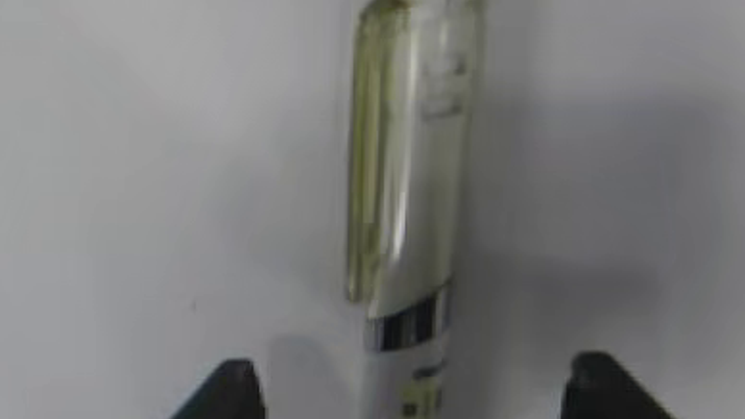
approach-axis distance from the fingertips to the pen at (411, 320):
0.7 centimeters
